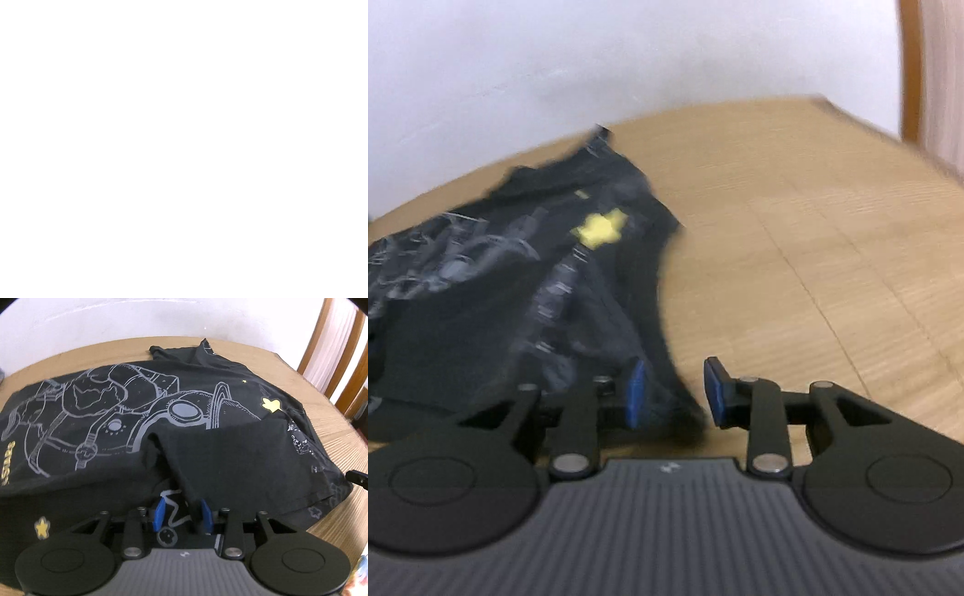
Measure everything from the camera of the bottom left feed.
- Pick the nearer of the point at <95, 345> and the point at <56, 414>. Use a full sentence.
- Of the point at <95, 345> and the point at <56, 414>, the camera is closer to the point at <56, 414>.
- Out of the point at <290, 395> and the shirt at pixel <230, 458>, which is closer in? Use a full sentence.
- Of the point at <290, 395> and the shirt at pixel <230, 458>, the camera is closer to the shirt at pixel <230, 458>.
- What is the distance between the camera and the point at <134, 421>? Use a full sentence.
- The distance between the camera and the point at <134, 421> comes out to 0.220 m.
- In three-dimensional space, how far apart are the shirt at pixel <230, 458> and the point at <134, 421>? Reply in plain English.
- Straight-line distance, the shirt at pixel <230, 458> to the point at <134, 421>: 0.133 m.
